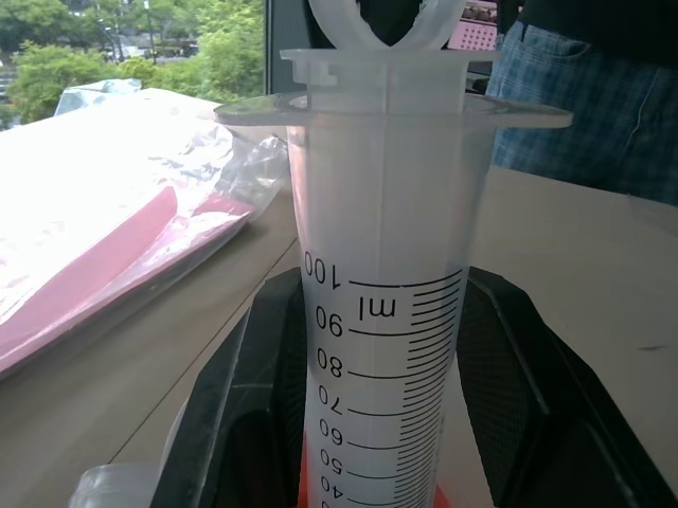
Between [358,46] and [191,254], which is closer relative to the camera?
[358,46]

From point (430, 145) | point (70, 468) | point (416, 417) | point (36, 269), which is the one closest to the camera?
point (430, 145)

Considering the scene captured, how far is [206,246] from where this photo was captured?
31.6 centimetres

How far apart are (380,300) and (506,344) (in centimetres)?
2.2

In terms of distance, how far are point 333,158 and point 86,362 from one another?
0.234 metres

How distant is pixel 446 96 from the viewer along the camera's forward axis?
65mm

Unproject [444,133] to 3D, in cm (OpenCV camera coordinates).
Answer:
(1.7, -1.9, 6.5)

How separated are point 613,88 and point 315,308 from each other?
0.661 meters

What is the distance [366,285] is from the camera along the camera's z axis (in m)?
0.074

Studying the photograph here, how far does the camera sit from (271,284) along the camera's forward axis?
0.086 meters

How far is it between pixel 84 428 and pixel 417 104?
0.226 m

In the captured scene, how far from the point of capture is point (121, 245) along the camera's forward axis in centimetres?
29.0

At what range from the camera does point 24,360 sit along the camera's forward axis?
22.2 cm

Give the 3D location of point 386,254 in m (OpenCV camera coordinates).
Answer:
(0.008, -0.001, 0.072)

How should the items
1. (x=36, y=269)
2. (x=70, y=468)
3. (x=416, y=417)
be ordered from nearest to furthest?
(x=416, y=417) → (x=70, y=468) → (x=36, y=269)

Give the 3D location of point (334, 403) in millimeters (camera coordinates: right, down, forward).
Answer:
(-1, 31, 88)

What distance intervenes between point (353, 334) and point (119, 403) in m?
0.194

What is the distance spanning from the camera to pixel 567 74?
22.66 inches

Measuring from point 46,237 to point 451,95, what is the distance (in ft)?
1.040

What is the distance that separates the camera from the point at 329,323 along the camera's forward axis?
0.080 m

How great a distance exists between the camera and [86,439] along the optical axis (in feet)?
0.660

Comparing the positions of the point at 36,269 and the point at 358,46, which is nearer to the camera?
the point at 358,46

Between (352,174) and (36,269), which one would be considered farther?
(36,269)
